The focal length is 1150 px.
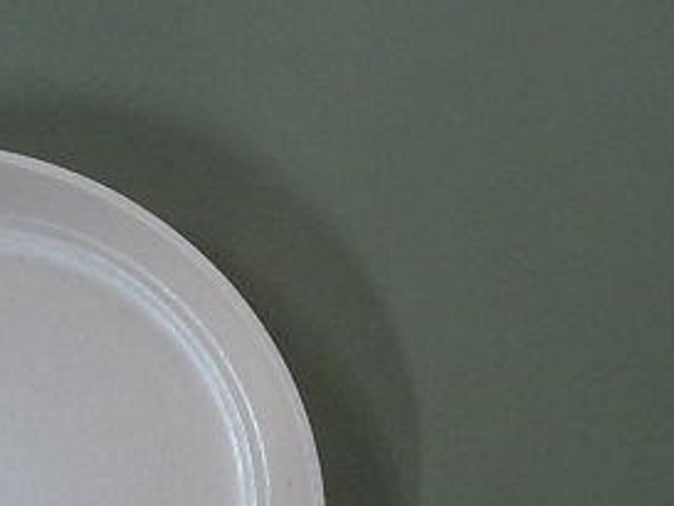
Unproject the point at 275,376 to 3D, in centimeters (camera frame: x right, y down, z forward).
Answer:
(-1.6, 3.2, 29.9)

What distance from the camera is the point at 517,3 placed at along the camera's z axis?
12.17 inches

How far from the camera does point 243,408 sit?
1.034ft

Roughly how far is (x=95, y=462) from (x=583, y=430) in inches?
5.42

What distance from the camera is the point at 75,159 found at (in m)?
0.33

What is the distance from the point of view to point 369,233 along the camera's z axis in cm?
32.0

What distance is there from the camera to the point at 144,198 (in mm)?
326

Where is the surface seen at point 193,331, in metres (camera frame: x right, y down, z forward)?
(-0.039, 0.022, 0.317)

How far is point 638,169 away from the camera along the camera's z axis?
31.0cm

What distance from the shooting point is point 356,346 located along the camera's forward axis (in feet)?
1.06

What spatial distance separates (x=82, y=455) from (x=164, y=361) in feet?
0.12

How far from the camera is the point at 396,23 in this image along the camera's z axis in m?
0.31

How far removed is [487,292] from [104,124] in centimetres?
11.6

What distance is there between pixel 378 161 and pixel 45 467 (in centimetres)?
12.7

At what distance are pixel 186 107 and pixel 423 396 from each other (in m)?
0.10

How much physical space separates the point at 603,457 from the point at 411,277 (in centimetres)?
7.6

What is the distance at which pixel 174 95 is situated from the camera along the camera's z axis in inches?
12.68

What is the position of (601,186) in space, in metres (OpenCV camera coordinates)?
(0.073, -0.019, 0.312)
